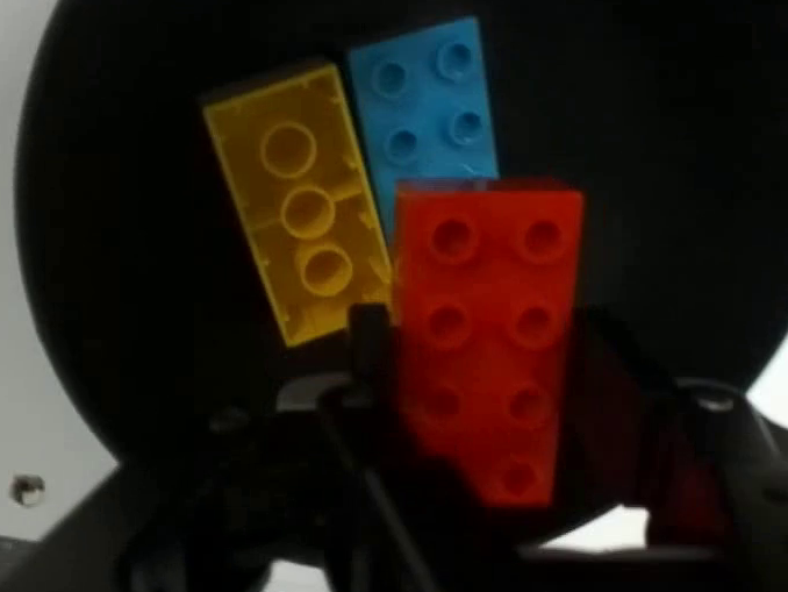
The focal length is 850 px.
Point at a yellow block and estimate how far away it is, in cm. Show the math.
Pixel: (300, 207)
Endpoints: (241, 225), (368, 183)
Size in the image = √((368 - 241)² + (225 - 183)²) = 134 px
Real size ≈ 3.2 cm
Depth = focal length × real size / size in the image = 850 × 3.2 / 134 = 20.3 cm
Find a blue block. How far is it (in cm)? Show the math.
Pixel: (423, 92)
Endpoints: (362, 140), (491, 111)
Size in the image = √((491 - 362)² + (140 - 111)²) = 132 px
Real size ≈ 3.0 cm
Depth = focal length × real size / size in the image = 850 × 3.0 / 132 = 19.3 cm
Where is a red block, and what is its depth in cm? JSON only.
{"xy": [487, 323], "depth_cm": 15.5}
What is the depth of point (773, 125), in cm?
19.4
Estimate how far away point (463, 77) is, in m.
0.191
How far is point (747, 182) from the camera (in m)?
0.204
